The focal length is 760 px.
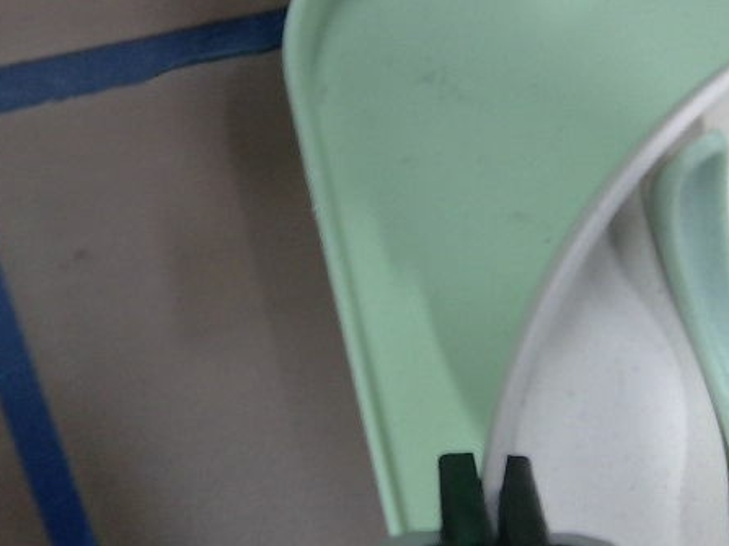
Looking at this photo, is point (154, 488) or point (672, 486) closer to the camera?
point (672, 486)

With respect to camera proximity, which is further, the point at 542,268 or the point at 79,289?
the point at 542,268

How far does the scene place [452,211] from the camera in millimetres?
224

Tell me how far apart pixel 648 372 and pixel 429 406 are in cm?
7.4

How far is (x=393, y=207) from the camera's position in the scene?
22.0cm

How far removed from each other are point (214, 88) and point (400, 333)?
8.7 cm

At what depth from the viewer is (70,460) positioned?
21.5cm

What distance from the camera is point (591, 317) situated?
0.17 metres

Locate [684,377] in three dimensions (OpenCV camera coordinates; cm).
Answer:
(7.9, 2.6, 18.4)

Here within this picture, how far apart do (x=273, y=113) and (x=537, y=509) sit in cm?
12.8

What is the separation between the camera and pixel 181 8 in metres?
0.20

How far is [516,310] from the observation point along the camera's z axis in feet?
0.77

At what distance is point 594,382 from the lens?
175 mm

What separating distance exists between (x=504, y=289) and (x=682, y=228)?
0.234 feet

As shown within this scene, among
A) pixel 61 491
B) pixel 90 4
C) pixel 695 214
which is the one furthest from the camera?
pixel 61 491

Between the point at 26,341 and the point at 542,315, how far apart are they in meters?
0.14

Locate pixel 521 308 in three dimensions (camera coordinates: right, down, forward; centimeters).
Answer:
(4.9, 1.1, 23.5)

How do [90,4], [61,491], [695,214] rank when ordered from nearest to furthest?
[695,214]
[90,4]
[61,491]

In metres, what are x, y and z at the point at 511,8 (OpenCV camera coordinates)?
(0.042, -0.076, 0.216)

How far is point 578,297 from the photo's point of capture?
16.8 centimetres

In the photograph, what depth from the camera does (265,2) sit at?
0.20 meters

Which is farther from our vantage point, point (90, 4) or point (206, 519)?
point (206, 519)

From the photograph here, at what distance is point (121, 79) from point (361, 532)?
14.9 centimetres
